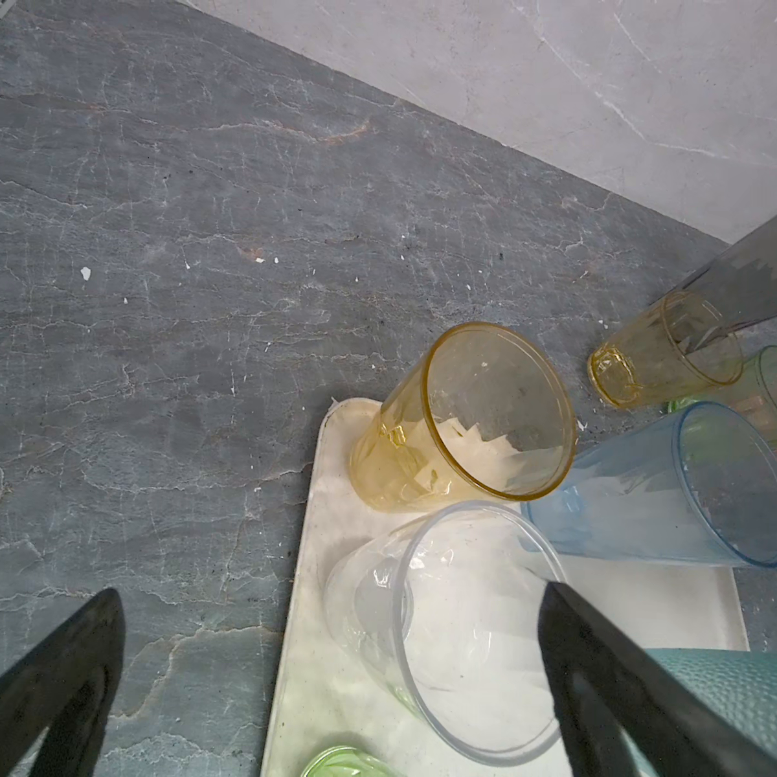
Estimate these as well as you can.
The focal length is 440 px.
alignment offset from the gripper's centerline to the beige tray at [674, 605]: Right 28.1 centimetres; down 23.6 centimetres.
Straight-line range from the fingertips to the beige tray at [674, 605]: 40.8 centimetres.
